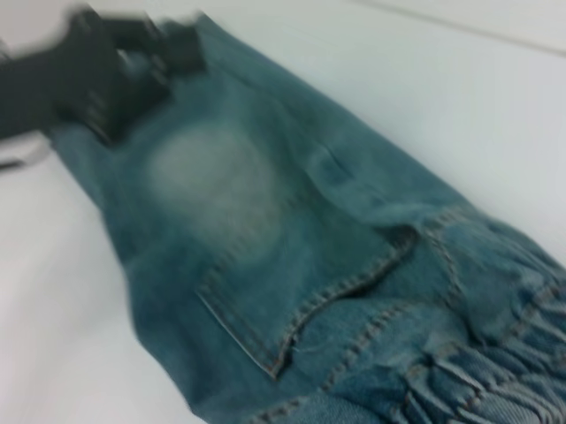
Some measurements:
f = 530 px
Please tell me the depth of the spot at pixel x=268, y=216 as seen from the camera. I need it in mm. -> It's 375 millimetres away.
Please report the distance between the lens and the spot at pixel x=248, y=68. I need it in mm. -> Depth: 465 millimetres.
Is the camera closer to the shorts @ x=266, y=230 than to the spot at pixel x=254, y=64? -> yes
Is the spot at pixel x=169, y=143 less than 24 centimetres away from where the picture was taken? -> no
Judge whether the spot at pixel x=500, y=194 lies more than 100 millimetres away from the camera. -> yes
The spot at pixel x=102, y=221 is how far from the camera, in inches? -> 17.4 inches or so.
